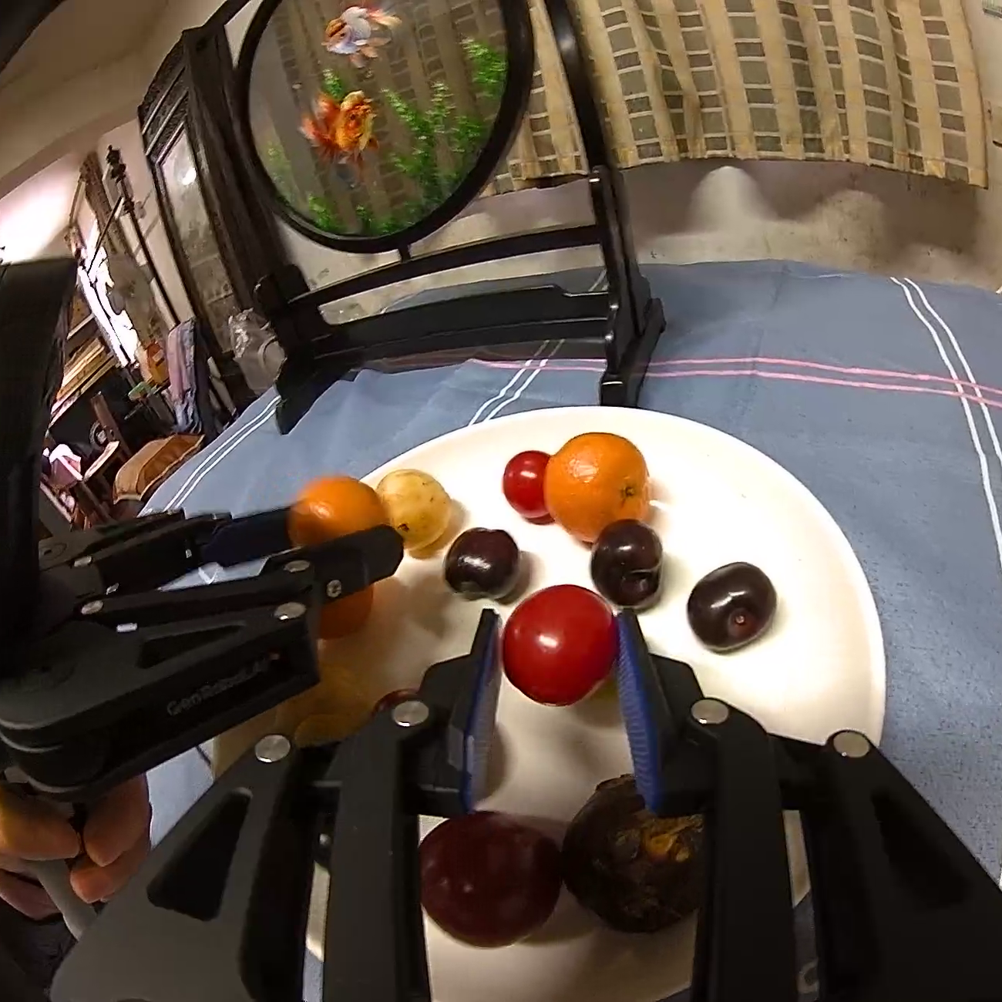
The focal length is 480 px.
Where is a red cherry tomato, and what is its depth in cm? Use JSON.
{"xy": [559, 644], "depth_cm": 10.9}
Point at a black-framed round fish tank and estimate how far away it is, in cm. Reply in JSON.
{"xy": [391, 116], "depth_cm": 23.7}
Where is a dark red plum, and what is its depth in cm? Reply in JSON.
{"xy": [488, 879], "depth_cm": 8.4}
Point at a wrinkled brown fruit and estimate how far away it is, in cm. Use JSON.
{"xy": [634, 852], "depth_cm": 9.1}
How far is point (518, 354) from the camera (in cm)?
37.5
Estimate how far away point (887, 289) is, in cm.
30.4
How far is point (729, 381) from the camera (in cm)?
26.7
